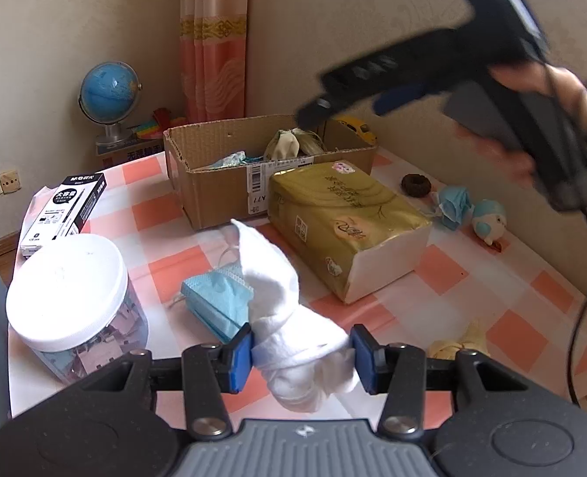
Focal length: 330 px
Can you tell how far point x=269, y=417 is from the camera? Report lengths in centimeters. No need to be exact. Number only.
19
How far does the camera sit from point x=184, y=200? Report lengths in centimeters. No need to be exact. Number only.
33
Estimate the distance between the camera and point x=210, y=334. Report lengths in centimeters. No need to be exact. Number only.
24
Along the camera's depth axis, how much farther is point x=578, y=301 than point x=544, y=384? Report lengths in centimeters. No need to be exact. Number only.
8
What's the z-distance of point x=300, y=181 from the camera? Report lengths in centimeters. No need to be exact. Number only.
30
Where along the depth axis is point x=298, y=219, counting from the camera? Report lengths in centimeters. No need to be exact. Number only.
29
